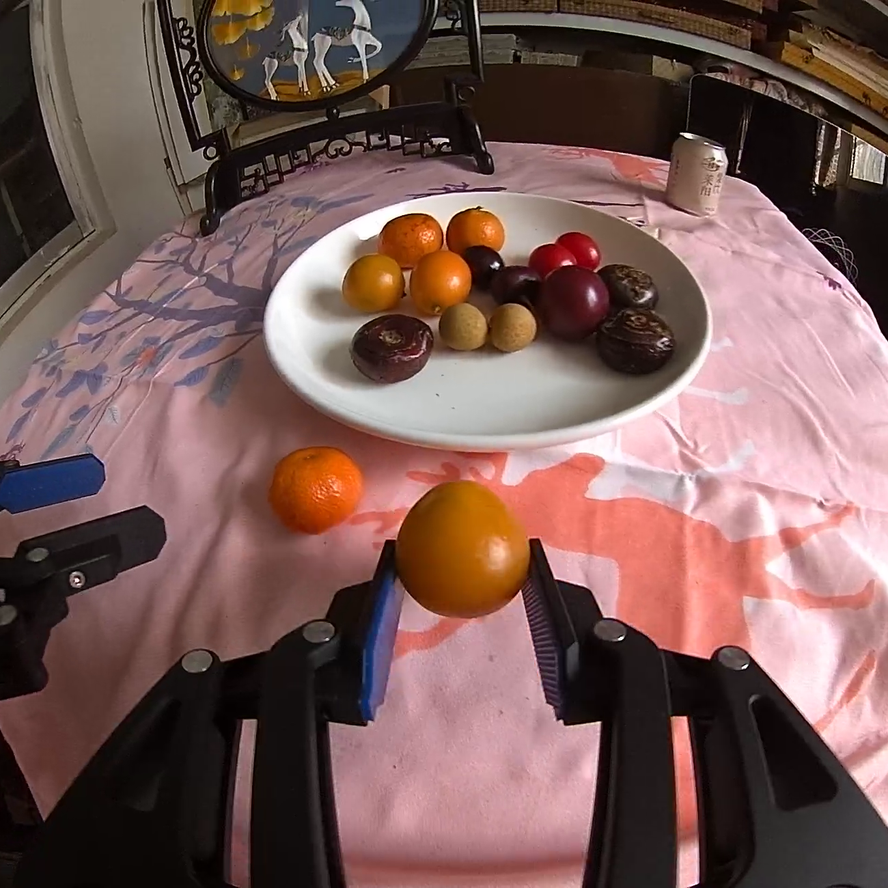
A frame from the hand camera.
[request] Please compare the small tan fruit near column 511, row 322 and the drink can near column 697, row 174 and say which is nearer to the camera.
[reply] small tan fruit
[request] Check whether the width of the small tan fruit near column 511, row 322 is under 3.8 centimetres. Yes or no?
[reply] Yes.
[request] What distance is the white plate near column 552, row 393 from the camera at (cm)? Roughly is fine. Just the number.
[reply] 20
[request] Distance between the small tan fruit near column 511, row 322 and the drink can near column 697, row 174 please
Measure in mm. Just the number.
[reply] 346
